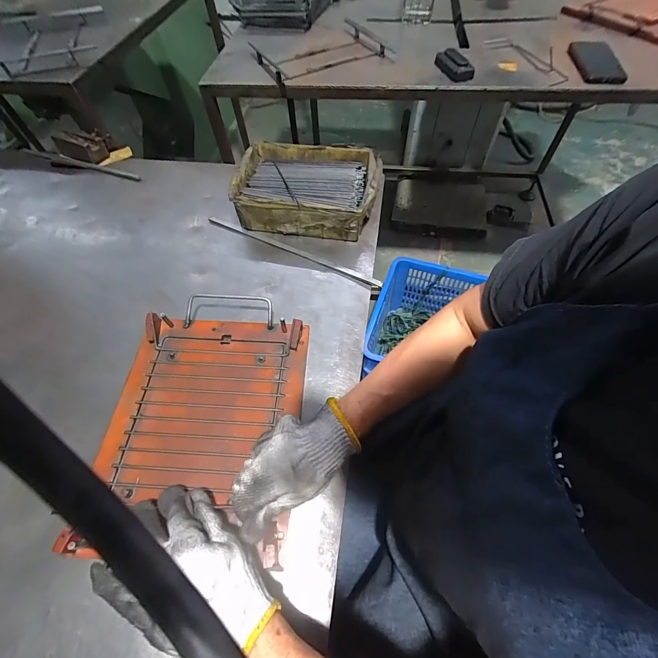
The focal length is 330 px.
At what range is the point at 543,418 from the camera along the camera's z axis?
226mm

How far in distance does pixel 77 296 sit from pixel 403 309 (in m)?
1.028

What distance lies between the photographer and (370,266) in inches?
23.22

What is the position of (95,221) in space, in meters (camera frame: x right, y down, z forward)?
(-0.470, -0.216, 0.672)

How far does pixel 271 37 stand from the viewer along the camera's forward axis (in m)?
0.892

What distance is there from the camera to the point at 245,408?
0.448 metres

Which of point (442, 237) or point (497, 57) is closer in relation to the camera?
point (497, 57)

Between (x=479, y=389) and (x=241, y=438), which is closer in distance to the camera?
(x=479, y=389)

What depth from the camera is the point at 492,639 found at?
9.05 inches

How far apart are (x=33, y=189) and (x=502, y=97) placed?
1.040 meters

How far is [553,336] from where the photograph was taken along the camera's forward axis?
228mm

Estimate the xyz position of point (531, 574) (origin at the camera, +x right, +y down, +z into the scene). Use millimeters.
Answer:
(124, 150, 204)

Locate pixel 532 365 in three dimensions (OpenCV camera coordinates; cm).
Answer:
(14.8, 2.7, 24.3)

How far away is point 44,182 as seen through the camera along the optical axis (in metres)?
0.747

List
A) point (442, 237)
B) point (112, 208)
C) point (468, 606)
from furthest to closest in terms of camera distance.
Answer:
point (442, 237)
point (112, 208)
point (468, 606)

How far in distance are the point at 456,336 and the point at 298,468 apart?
0.217 metres

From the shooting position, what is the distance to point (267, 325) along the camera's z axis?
19.99 inches

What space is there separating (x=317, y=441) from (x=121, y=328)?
39.5 cm

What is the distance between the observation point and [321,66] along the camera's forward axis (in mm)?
777

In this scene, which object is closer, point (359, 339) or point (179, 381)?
point (179, 381)

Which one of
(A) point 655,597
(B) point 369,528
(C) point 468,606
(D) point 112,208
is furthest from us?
(D) point 112,208

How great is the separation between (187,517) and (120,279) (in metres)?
0.441

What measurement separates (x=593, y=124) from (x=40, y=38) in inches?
90.52
